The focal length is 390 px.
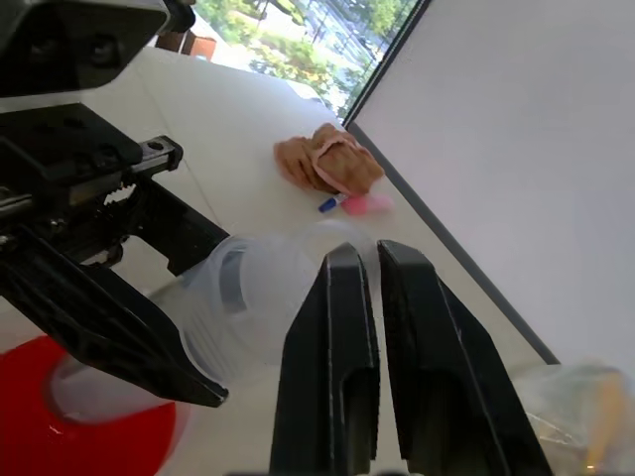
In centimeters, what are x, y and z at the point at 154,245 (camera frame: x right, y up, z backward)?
(-6.6, -0.3, -16.5)

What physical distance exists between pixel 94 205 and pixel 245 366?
0.261 feet

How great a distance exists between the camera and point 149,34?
0.391ft

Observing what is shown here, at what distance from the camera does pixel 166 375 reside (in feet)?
0.342

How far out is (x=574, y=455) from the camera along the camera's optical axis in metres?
0.357

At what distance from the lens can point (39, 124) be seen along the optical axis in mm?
115

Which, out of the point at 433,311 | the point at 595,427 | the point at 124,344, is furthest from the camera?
the point at 595,427

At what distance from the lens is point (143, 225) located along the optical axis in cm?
16.3

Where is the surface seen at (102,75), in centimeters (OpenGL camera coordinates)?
(-6.5, 5.0, -12.1)

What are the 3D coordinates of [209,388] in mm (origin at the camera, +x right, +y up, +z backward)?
(-28, -41, -108)

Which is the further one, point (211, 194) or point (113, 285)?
point (211, 194)

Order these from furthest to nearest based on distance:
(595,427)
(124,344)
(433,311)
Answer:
1. (595,427)
2. (124,344)
3. (433,311)

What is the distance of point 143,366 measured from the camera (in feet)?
0.343

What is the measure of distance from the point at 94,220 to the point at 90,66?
0.056m

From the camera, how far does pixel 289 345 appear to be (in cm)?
6.5

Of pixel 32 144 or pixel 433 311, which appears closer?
pixel 433 311

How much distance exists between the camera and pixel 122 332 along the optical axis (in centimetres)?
10.3

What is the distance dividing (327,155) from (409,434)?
46.0 centimetres

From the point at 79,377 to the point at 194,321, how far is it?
8.0cm

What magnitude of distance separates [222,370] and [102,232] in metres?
0.077

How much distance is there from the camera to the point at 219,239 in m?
0.152

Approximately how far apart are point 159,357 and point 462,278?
0.636m

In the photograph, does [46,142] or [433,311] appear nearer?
[433,311]
